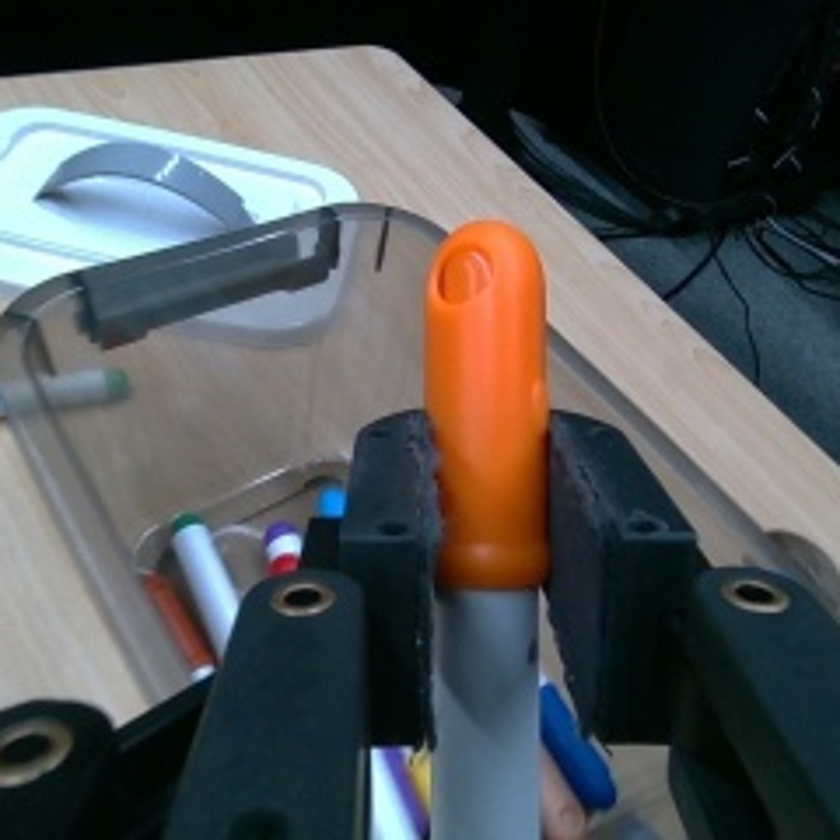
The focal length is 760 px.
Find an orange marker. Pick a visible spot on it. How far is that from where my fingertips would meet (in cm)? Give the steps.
Where the fingertips would meet: pixel (482, 464), depth: about 11.2 cm
Orange marker: pixel (488, 292), depth: about 10.8 cm
Ahead = object depth - fingertip depth = 10.8 - 11.2 = -0.4 cm
Right of the fingertips: about 0.1 cm
Down from the fingertips: about -2.5 cm
Total distance = sqrt(ahead^2 + right^2 + down^2) = sqrt((-0.4)^2 + 0.1^2 + (-2.5)^2) = 2.5 cm
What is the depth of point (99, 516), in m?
0.185
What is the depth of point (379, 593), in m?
0.075
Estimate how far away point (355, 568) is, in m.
0.074
